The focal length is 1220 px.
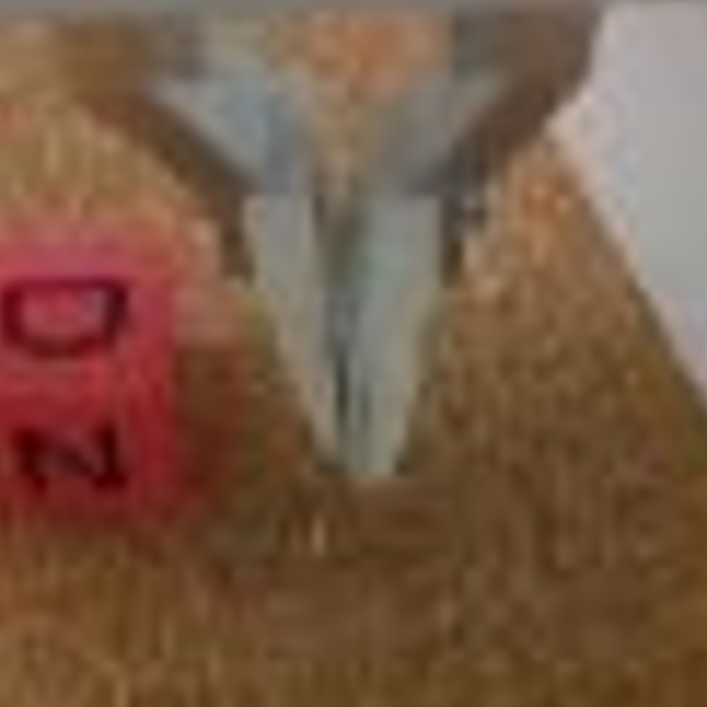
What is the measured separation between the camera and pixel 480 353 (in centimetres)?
24.3

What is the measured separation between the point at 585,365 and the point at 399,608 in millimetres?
67

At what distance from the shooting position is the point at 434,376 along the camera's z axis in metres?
0.238

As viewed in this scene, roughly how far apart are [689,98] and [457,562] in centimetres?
9.1

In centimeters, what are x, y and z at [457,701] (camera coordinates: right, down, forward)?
(1.7, 5.7, 19.6)

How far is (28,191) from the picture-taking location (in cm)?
26.5

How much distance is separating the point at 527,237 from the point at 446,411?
0.051 metres

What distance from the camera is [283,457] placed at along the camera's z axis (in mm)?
226

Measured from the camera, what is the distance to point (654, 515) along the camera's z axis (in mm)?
220

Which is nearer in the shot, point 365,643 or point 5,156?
point 365,643

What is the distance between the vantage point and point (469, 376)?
23.9 centimetres

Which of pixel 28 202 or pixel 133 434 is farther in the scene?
pixel 28 202

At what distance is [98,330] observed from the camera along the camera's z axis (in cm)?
19.3

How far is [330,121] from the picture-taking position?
0.918 ft

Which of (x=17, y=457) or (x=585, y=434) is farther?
(x=585, y=434)

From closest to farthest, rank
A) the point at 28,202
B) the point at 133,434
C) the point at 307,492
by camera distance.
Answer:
the point at 133,434 → the point at 307,492 → the point at 28,202

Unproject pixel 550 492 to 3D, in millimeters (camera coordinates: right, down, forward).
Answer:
(36, 26, 223)

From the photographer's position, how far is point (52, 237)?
10.08 inches

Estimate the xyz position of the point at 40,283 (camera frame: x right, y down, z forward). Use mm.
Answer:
(-50, -11, 198)

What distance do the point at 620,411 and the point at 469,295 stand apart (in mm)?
40

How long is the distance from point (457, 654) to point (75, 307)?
8.4cm

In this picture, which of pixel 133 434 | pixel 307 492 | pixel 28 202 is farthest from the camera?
pixel 28 202

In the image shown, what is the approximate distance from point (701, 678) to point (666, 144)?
0.317 ft
